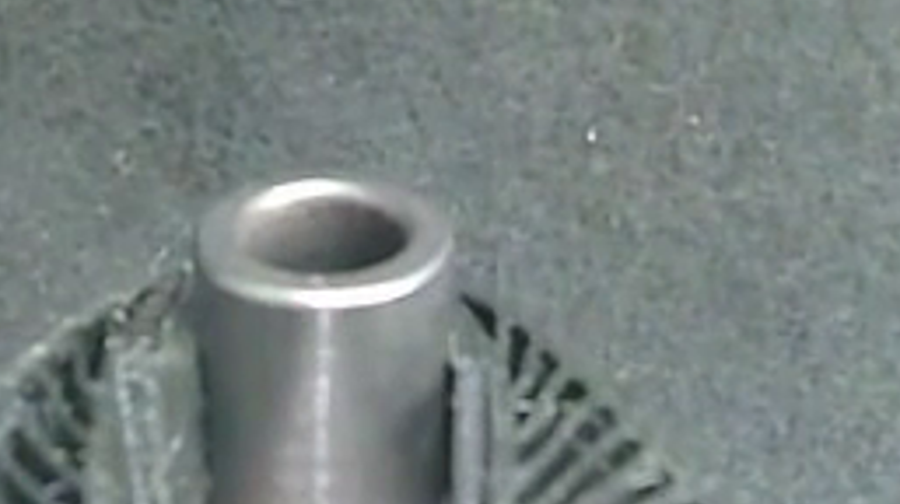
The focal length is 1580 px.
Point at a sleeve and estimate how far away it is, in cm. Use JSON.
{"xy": [320, 474], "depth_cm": 11.3}
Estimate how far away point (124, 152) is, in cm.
17.0
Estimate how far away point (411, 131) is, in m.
0.173
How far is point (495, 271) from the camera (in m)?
0.174
